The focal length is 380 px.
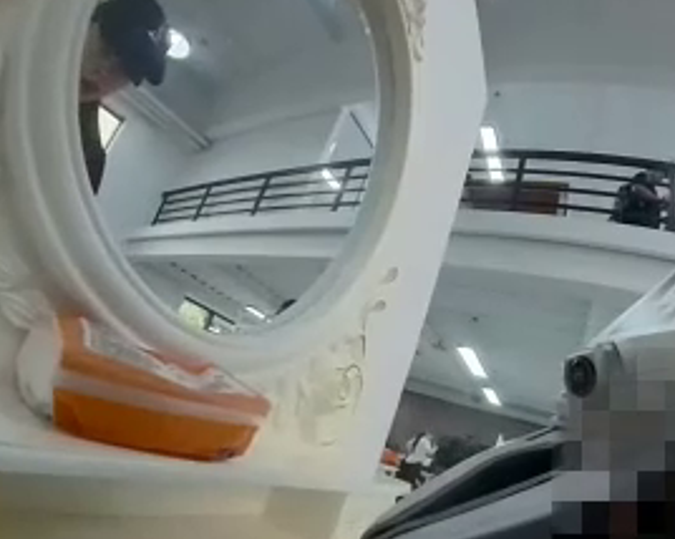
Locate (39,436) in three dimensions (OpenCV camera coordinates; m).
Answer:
(-0.146, 0.070, 0.143)

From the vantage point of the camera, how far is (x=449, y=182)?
0.94 metres

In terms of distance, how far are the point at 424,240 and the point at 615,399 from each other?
68.2 centimetres

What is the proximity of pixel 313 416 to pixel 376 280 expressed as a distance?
0.746 feet

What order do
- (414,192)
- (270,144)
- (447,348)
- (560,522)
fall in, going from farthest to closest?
(270,144) > (447,348) > (414,192) > (560,522)

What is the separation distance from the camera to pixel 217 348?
346 mm

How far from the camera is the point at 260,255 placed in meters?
4.59

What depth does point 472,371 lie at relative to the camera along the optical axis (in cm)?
450.1

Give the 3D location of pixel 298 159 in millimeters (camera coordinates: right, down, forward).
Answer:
(-535, -1540, 5495)

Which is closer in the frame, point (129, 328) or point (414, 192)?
point (129, 328)

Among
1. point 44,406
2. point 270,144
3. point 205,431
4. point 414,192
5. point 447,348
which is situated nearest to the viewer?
point 44,406

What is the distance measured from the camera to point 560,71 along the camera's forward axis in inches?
151.60

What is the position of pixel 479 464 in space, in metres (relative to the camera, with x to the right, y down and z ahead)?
(0.060, 0.077, 0.135)

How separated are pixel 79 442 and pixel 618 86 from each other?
16.538 ft

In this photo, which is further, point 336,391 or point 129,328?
point 336,391

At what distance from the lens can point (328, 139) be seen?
527.0 cm

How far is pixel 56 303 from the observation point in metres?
0.24

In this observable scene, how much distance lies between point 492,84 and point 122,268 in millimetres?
5042

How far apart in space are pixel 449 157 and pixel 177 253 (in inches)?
208.22

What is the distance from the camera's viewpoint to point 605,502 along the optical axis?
0.08m

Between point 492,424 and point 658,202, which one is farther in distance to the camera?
point 492,424

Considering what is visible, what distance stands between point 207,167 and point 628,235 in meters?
5.72

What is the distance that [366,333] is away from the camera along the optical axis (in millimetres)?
583
